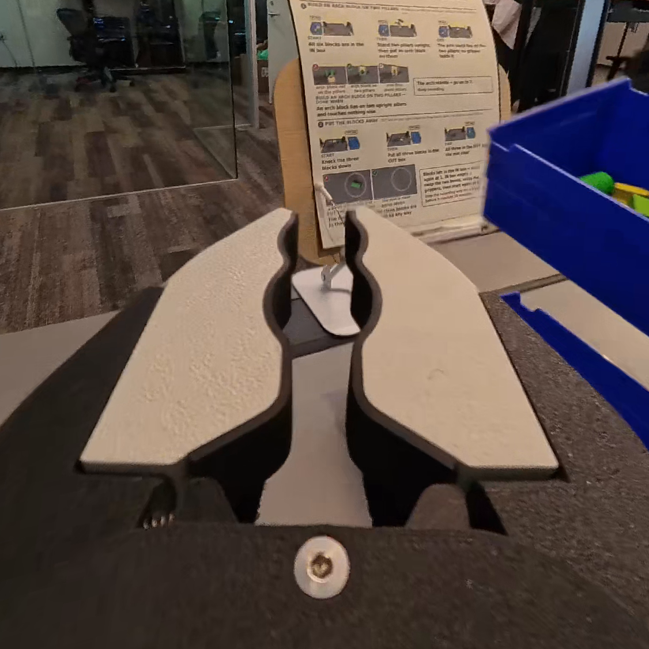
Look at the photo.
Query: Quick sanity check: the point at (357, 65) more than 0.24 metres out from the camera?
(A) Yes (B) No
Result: A
